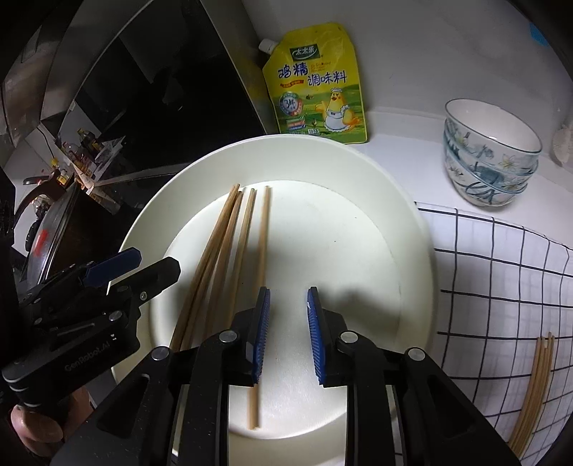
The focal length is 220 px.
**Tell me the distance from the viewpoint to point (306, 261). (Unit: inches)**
Roughly 7.5 in

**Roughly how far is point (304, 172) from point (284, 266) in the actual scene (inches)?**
Roughly 3.8 in

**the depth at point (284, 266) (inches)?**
Roughly 7.7 in

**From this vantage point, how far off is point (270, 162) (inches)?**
Roughly 8.8 in

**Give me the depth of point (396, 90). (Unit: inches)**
Roughly 8.3 in

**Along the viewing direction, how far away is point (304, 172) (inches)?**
Roughly 8.6 in

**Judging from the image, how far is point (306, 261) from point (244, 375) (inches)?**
Roughly 5.3 in

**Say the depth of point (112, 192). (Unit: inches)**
Roughly 20.2 in

